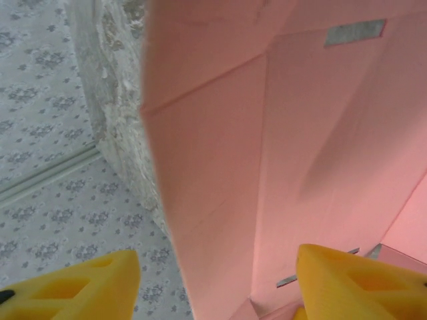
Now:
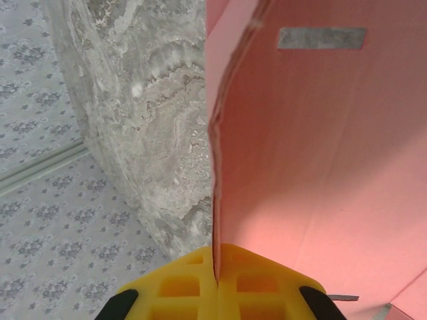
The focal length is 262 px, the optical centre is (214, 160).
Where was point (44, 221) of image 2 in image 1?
[59, 224]
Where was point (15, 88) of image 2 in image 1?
[35, 92]
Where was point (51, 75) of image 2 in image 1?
[68, 79]
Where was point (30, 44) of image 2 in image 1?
[51, 49]
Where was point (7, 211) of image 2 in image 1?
[22, 215]
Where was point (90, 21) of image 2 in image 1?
[124, 22]
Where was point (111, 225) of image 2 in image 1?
[125, 227]
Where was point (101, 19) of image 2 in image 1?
[138, 20]
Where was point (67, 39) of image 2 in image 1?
[92, 42]
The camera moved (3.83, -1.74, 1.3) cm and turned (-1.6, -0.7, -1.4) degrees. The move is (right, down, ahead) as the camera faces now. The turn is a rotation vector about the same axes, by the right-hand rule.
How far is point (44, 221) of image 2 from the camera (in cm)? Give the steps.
In image 1: (59, 224)
Lens distortion: small
With the camera's turn undone = (59, 224) rotated by (1.6, 0.7, 1.4) degrees = (63, 212)
Disparity in x = 63 − 44 = 19 px
Pixels from centre = 63 − 214 = -151 px
Depth = (focal length × move right − pixels from centre × move ahead) / disparity = (262 × 3.83 − (-151) × 1.3) / 19 = (1003.46 − (-196.3)) / 19 = 1199.76 / 19 = 63.1 cm
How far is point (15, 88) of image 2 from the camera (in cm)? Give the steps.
In image 1: (35, 92)
Lens distortion: small
With the camera's turn undone = (35, 92) rotated by (1.6, 0.7, 1.4) degrees = (40, 80)
Disparity in x = 40 − 15 = 25 px
Pixels from centre = 40 − 214 = -174 px
Depth = (focal length × move right − pixels from centre × move ahead) / disparity = (262 × 3.83 − (-174) × 1.3) / 25 = (1003.46 − (-226.2)) / 25 = 1229.66 / 25 = 49.2 cm
